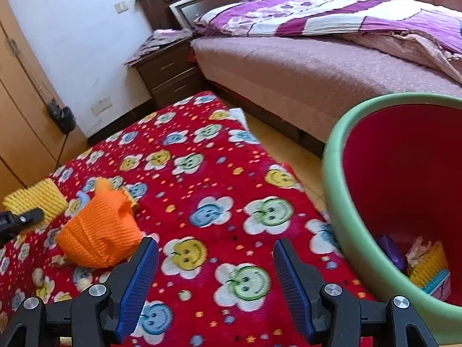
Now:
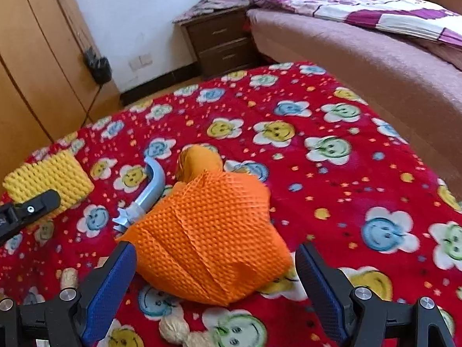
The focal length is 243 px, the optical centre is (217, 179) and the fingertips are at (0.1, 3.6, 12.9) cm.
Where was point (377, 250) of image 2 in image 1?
[197, 226]
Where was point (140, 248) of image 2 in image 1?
[65, 239]
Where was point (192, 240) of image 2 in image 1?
[85, 229]
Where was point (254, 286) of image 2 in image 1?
[116, 252]
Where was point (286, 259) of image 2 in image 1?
[134, 236]
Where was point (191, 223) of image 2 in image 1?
[84, 222]
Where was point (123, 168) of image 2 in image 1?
[70, 201]
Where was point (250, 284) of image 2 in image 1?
[114, 251]
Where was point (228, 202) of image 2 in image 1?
[99, 209]
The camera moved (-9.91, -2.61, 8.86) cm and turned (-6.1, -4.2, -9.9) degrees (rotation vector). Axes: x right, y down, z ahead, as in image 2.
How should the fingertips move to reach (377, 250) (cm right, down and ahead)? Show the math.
Same point in image 1: (197, 226)
Lens distortion: too large to triangulate
Depth by eye ≈ 11.6 cm
Right of the camera ≈ 9.4 cm
Down from the camera ≈ 4.1 cm
Offset = (right, down, depth) − fingertips = (9.4, 4.1, 11.6) − (0.1, 3.6, 12.9) = (9.3, 0.5, -1.3) cm
If I closed now, would that point be between the fingertips? no
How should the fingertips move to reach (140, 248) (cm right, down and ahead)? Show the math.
Same point in image 1: (65, 239)
Lens distortion: too large to triangulate
Depth by eye ≈ 12.5 cm
Right of the camera ≈ -4.3 cm
Down from the camera ≈ 3.8 cm
Offset = (right, down, depth) − fingertips = (-4.3, 3.8, 12.5) − (0.1, 3.6, 12.9) = (-4.4, 0.2, -0.4) cm
If I closed now, would that point be between the fingertips? maybe
